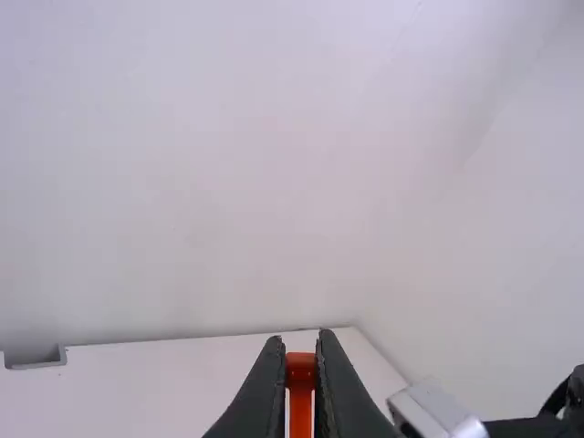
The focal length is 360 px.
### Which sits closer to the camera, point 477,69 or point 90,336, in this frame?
For point 477,69 versus point 90,336, closer to the camera is point 90,336.

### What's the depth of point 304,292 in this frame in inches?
Point 304,292 is at a depth of 32.3in.

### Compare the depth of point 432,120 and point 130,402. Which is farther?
Of the pair point 432,120 and point 130,402, the one farther out is point 432,120.

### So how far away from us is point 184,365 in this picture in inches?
Point 184,365 appears at a camera distance of 22.9in.

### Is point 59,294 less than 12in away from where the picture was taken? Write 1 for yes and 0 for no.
0

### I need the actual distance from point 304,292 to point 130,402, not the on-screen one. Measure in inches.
As the crow flies, point 304,292 to point 130,402 is 16.9in.

